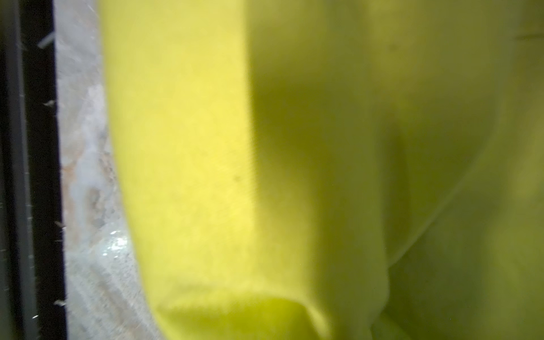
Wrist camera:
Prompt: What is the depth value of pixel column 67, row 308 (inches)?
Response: 4.8 inches

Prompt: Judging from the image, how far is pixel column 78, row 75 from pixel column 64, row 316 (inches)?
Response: 5.5 inches

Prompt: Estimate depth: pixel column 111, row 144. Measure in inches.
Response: 4.3 inches

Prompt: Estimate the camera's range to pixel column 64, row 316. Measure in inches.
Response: 4.8 inches

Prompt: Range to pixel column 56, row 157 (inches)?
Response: 4.4 inches

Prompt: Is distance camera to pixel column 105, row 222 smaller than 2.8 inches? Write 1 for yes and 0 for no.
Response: 0

